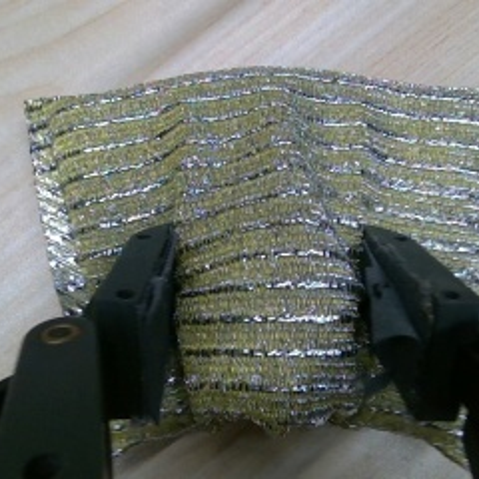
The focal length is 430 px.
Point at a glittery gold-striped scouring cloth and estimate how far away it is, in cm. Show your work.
Pixel: (268, 156)
Opposite edges: (264, 425), (269, 68)
Size in the image = √((269 - 264)² + (425 - 68)²) = 357 px
Physical size ≈ 7.8 cm
Distance from the camera = focal length × physical size / size in the image = 430 × 7.8 / 357 = 9.4 cm
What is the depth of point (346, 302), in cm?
8.2
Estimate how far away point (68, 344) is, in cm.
6.5
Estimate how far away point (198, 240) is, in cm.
8.8
